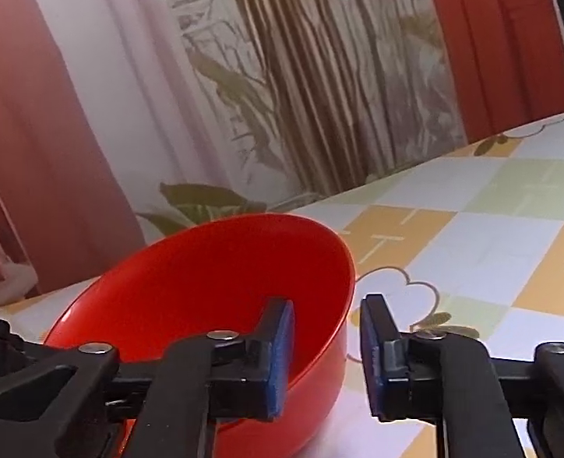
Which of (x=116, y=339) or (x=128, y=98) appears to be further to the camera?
(x=128, y=98)

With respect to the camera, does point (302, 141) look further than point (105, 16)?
Yes

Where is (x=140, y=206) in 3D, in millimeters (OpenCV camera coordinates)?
(-121, -18, 487)

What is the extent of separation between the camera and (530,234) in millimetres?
241

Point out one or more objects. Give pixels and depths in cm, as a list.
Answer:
- bowl (195, 283): 21.3 cm

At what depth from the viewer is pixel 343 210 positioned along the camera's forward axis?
1.068ft

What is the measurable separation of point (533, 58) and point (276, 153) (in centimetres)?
23.2

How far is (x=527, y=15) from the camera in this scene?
1.393ft

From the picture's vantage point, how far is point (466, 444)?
6.4 centimetres

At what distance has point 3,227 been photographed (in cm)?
48.8

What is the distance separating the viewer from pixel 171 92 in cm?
44.6

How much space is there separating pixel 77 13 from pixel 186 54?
94 millimetres

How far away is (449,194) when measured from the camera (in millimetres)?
297

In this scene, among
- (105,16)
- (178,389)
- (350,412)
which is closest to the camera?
(178,389)

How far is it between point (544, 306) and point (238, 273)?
115 millimetres

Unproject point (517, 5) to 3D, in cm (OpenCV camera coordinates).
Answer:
(19.2, -18.1, 42.1)

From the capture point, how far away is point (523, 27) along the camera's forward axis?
0.43m

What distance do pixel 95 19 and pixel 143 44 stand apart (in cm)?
4.3
